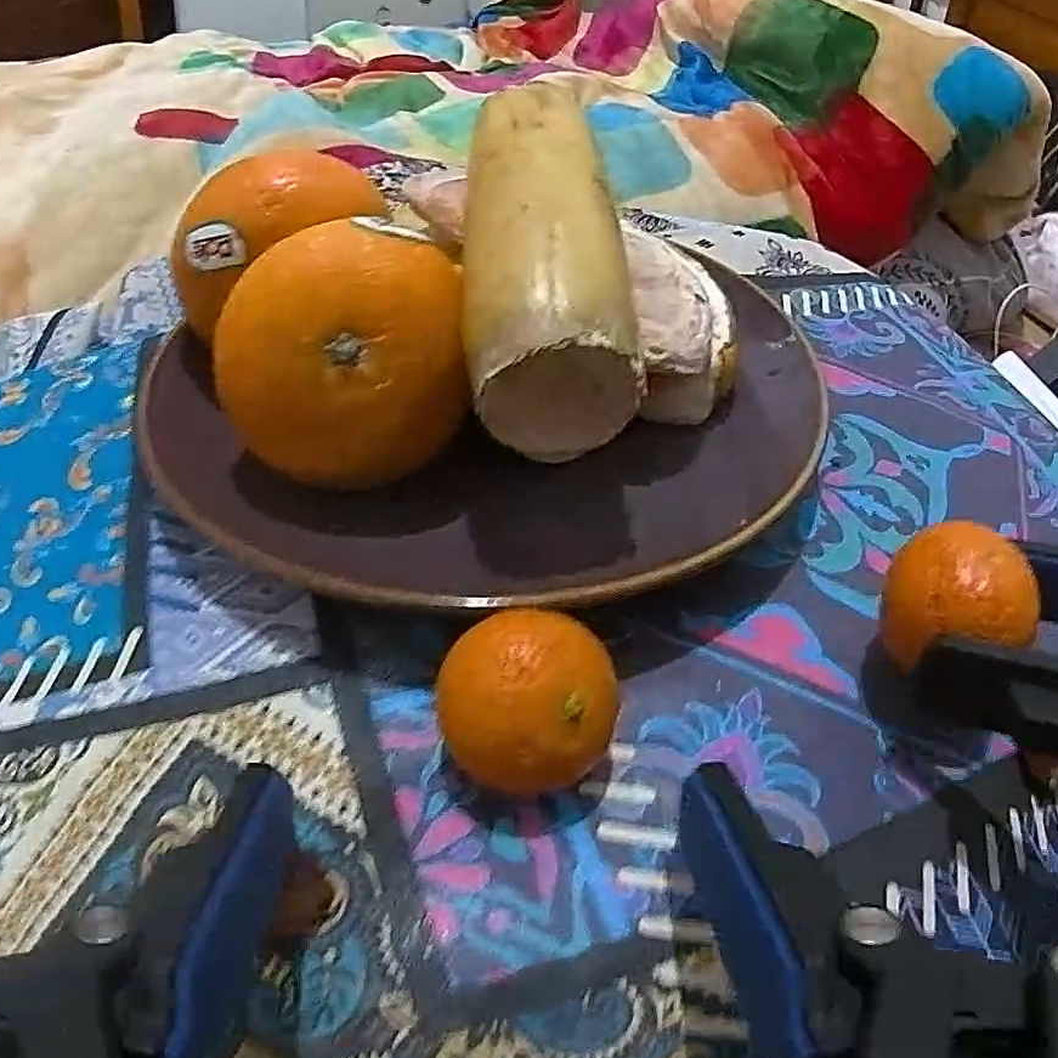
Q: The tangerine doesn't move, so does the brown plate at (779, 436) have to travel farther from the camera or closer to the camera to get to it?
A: closer
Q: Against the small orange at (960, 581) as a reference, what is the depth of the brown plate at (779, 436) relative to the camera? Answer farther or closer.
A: farther
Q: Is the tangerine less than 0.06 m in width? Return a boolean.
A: true
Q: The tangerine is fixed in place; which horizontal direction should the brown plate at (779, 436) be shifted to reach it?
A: left
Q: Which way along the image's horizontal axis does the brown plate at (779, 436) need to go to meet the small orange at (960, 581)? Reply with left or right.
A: right
